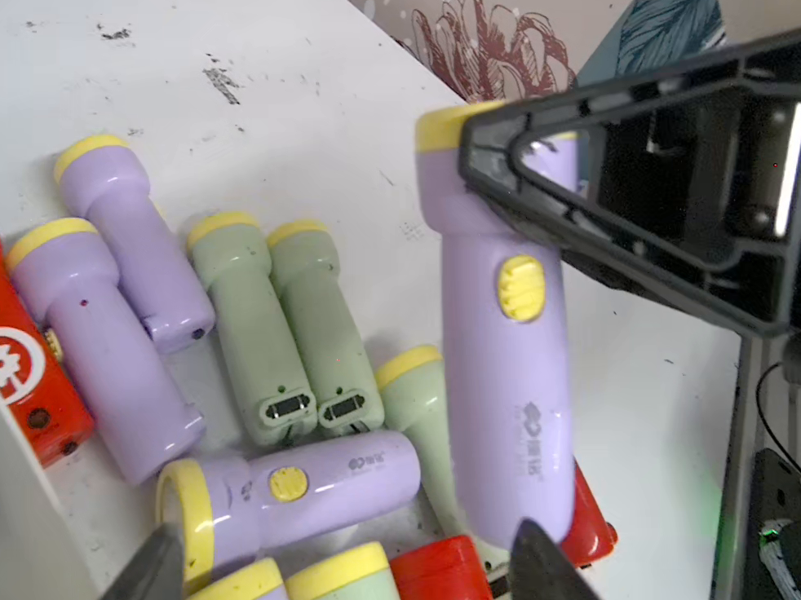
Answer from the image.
Looking across the image horizontally, which side of the lilac plastic flashlight seen at (502, 280) are the gripper fingers on?
Left

Does a forward translation of 3 cm carry the gripper's fingertips past the point level with the lilac plastic flashlight seen at (502, 280)? Answer yes or no.
No

